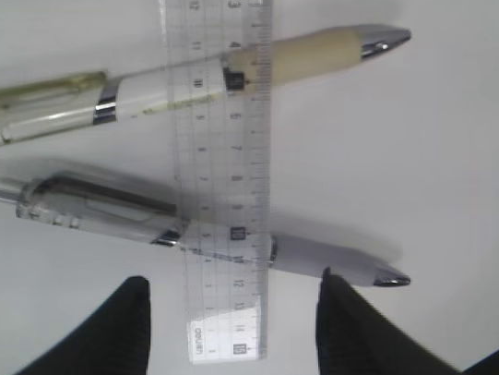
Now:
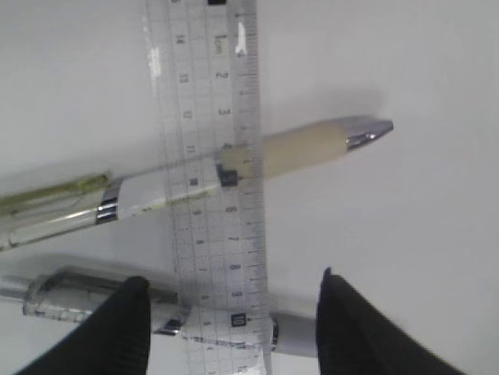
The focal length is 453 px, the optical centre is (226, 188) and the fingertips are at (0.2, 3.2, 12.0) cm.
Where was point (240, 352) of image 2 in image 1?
[237, 266]
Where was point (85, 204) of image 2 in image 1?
[81, 102]
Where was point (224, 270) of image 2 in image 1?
[225, 180]
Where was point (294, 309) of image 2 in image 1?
[294, 227]
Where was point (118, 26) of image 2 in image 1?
out of view
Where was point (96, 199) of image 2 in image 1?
[93, 98]
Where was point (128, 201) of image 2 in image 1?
[128, 102]
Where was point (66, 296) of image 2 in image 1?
[62, 200]
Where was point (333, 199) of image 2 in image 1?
[342, 113]
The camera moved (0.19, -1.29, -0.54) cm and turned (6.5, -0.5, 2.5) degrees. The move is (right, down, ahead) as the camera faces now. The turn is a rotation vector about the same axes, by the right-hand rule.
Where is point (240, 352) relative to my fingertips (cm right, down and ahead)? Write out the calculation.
In image 1: (237, 266)
Lens distortion: small
Corrected for the turn = (237, 266) rotated by (-6.5, 0.5, -2.5) degrees = (246, 320)
Disparity in y = 320 - 352 = -32 px
Pixels from centre = 320 - 188 = 132 px
Depth = (focal length * move down - pixels from centre * move ahead) / disparity = (453 * (-1.29) - 132 * (-0.54)) / (-32) = (-584.37 - (-71.28)) / (-32) = -513.09 / (-32) = 16.0 cm
Right of the camera = (x - centre x) * depth / focal length = (240 - 226) * 16.0 / 453 = 0.5 cm
Down from the camera = (y - centre y) * depth / focal length = (352 - 188) * 16.0 / 453 = 5.8 cm
Offset = (right, down, depth) - fingertips = (0.5, 5.8, 16.0) - (0.2, 3.2, 12.0) = (0.3, 2.6, 4.0) cm
Between the fingers? no
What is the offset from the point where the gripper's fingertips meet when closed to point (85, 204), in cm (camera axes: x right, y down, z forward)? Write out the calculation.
In image 1: (81, 102)
Lens distortion: small
Corrected for the turn = (81, 102) rotated by (-6.5, 0.5, -2.5) degrees = (85, 161)
Disparity in y = 161 - 204 = -43 px
Pixels from centre = 161 - 188 = -27 px
Depth = (focal length * move down - pixels from centre * move ahead) / disparity = (453 * (-1.29) - (-27) * (-0.54)) / (-43) = (-584.37 - 14.58) / (-43) = -598.95 / (-43) = 13.9 cm
Right of the camera = (x - centre x) * depth / focal length = (85 - 226) * 13.9 / 453 = -4.3 cm
Down from the camera = (y - centre y) * depth / focal length = (204 - 188) * 13.9 / 453 = 0.5 cm
Offset = (right, down, depth) - fingertips = (-4.3, 0.5, 13.9) - (0.2, 3.2, 12.0) = (-4.5, -2.7, 1.9) cm
Between the fingers? no
